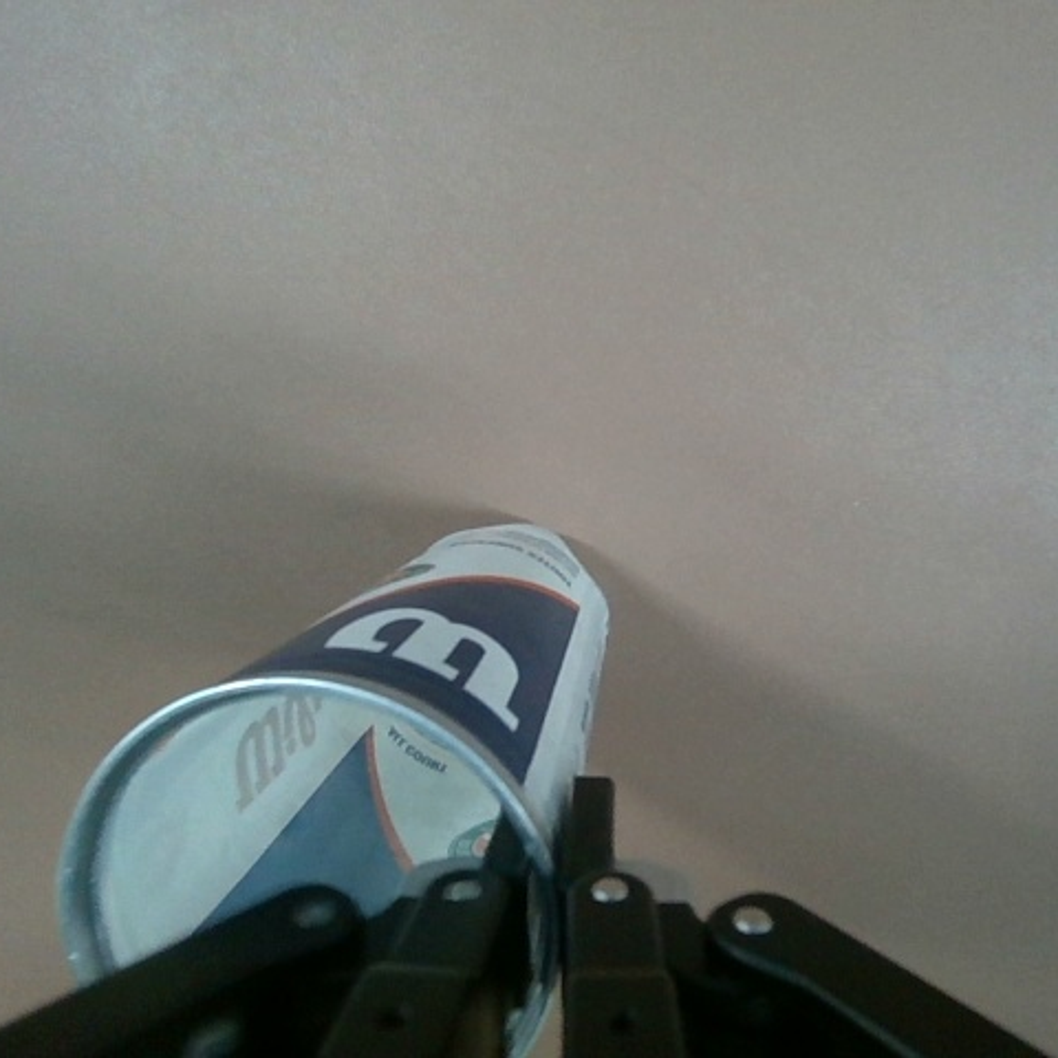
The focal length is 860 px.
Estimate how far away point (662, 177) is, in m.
0.303
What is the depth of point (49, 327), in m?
0.319
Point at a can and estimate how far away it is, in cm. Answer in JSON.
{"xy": [358, 759], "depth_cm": 20.2}
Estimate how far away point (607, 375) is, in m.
0.315
